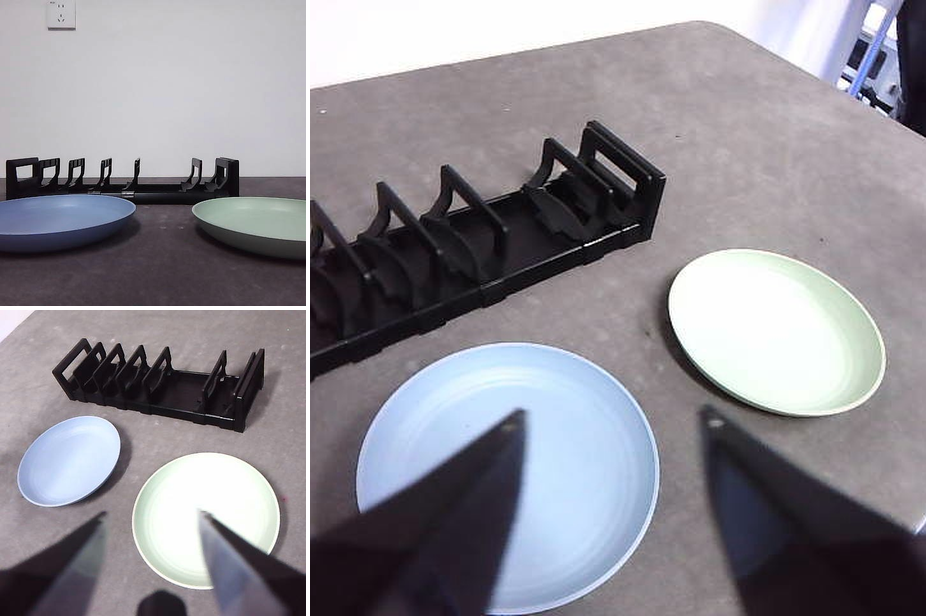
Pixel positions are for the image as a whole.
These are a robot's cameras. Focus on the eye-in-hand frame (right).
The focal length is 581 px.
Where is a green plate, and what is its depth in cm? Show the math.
Position in the image: (778, 329)
Opposite edges: (672, 282), (879, 385)
Size in the image = sqrt((879 - 672)**2 + (385 - 282)**2) = 231 px
Actual size ~ 20.0 cm
Depth = focal length * actual size / size in the image = 581 * 20.0 / 231 = 50.3 cm
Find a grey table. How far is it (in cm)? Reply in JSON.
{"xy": [769, 142], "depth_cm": 81.1}
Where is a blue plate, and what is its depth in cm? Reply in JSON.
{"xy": [559, 467], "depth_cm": 41.8}
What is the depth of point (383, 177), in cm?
61.6
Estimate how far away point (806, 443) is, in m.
0.471
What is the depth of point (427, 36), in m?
0.775
